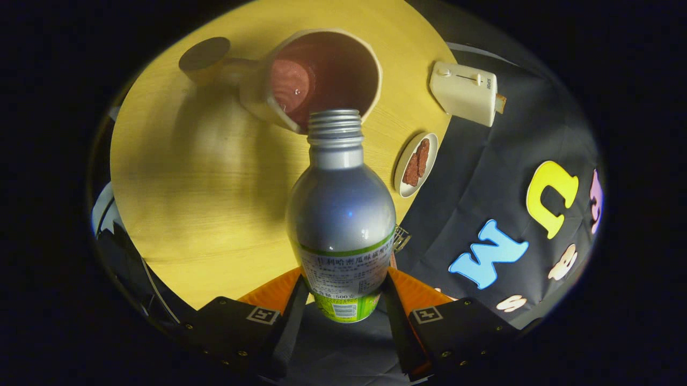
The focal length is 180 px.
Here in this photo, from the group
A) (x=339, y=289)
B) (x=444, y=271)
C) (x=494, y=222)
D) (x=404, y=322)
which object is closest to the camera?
(x=404, y=322)

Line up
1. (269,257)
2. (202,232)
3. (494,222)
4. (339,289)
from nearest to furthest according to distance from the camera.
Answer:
(339,289) < (202,232) < (269,257) < (494,222)

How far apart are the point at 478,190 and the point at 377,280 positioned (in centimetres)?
68.2

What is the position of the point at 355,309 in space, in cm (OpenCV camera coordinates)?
(0.6, 9.7, 11.1)

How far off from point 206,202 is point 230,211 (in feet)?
0.123

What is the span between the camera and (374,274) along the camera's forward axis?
9.6 cm

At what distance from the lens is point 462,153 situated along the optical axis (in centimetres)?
57.9

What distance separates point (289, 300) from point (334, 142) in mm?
107

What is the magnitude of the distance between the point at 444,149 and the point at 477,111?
0.340m

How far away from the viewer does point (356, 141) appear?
7.9 cm

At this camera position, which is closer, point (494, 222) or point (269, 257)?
point (269, 257)

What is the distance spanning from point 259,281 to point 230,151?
0.941ft

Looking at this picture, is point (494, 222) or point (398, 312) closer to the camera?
point (398, 312)

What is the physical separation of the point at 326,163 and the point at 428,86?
0.439m

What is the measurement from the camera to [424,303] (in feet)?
0.262

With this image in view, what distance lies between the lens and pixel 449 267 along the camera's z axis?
0.637 metres

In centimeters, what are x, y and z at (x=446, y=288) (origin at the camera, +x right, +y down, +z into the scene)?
(47.0, 48.1, 63.9)

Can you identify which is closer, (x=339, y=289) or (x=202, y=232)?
(x=339, y=289)

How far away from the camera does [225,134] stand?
0.143 metres

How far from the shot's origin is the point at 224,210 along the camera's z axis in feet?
0.607

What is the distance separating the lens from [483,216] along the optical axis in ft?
1.796

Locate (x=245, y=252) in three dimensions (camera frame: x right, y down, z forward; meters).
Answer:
(-0.164, 0.096, 0.236)

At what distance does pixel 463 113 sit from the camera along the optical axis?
0.359 meters
